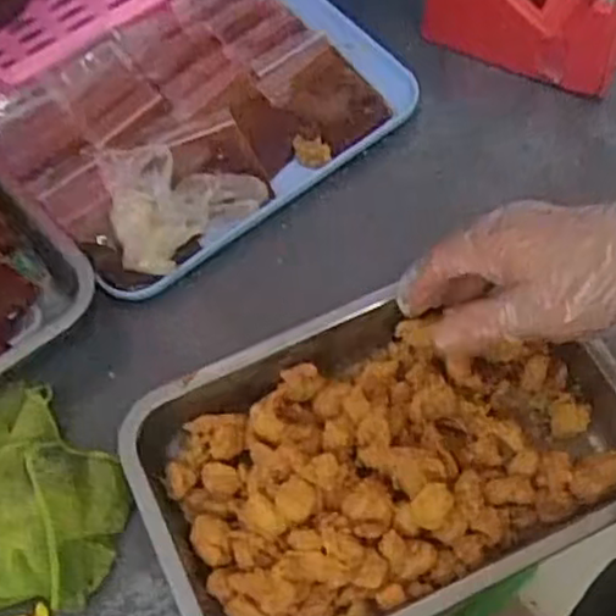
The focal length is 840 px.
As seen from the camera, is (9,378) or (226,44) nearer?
(9,378)

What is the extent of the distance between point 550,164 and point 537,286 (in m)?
0.26

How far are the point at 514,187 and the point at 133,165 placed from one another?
29.4cm

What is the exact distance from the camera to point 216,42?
73.9 centimetres

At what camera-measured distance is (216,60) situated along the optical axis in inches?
28.95

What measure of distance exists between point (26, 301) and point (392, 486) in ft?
1.01

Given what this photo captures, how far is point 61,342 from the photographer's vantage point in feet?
2.04

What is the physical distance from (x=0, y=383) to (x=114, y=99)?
0.25 meters

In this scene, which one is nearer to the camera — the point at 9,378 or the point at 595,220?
the point at 595,220

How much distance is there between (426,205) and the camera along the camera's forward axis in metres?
0.69

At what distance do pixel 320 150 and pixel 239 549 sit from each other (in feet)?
1.07

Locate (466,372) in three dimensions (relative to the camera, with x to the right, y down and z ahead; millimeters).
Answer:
(104, 44, 547)

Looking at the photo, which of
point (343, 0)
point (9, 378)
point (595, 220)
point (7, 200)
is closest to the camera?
point (595, 220)

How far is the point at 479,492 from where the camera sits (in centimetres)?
51.0

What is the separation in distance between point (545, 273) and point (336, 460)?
0.17 m

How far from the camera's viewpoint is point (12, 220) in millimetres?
691

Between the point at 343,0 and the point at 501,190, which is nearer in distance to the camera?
the point at 501,190

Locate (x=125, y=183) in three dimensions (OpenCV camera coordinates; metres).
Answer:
(-0.132, -0.086, 0.664)

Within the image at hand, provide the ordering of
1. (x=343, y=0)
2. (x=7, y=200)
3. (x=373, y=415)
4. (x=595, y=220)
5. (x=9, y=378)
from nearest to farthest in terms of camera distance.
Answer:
1. (x=595, y=220)
2. (x=373, y=415)
3. (x=9, y=378)
4. (x=7, y=200)
5. (x=343, y=0)

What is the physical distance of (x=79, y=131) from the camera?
703 millimetres

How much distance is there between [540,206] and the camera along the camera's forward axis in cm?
50.2

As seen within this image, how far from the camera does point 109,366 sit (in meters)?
0.62

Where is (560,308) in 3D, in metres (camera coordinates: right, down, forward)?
(0.137, 0.001, 0.452)
